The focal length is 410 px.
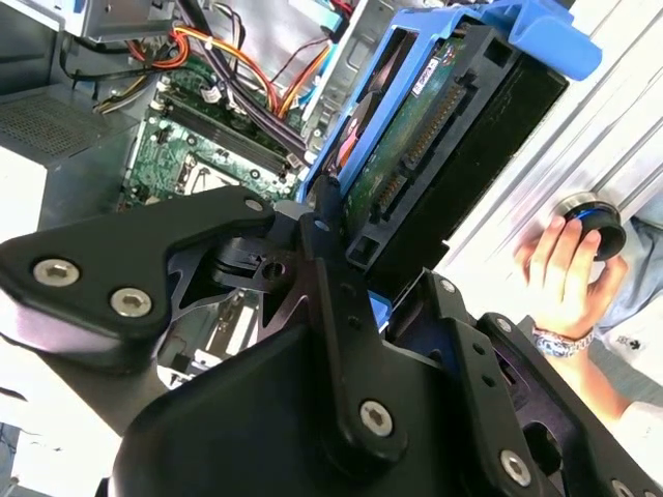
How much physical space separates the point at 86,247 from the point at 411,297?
8.9 cm

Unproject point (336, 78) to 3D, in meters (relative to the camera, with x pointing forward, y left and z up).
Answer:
(0.402, -0.005, 0.165)

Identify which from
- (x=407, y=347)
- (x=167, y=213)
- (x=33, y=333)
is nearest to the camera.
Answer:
(x=33, y=333)

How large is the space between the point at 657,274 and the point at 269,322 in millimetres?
843

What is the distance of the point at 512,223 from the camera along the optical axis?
18.70 inches

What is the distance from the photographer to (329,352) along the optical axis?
0.07 m

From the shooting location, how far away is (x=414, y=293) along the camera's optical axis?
0.13 metres

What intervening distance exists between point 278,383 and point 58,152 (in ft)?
1.14

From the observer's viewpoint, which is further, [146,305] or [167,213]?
[167,213]

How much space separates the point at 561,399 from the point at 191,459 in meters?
0.09

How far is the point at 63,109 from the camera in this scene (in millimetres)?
384

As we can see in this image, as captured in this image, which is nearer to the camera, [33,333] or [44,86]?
[33,333]

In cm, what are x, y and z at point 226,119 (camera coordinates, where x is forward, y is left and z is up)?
(39.7, 10.1, 12.3)

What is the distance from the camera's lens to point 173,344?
41.0 centimetres

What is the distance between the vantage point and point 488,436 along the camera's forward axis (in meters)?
0.07

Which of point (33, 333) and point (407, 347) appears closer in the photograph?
point (33, 333)

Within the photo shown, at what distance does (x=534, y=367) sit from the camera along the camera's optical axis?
0.11m

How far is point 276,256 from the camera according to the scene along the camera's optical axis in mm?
119

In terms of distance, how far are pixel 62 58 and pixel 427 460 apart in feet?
1.64

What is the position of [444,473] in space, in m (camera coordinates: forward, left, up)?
(0.069, -0.019, -0.039)

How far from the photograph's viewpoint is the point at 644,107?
40.3cm

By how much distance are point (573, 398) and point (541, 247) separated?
38.6 centimetres

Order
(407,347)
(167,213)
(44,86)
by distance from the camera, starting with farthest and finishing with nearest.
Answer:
(44,86), (407,347), (167,213)
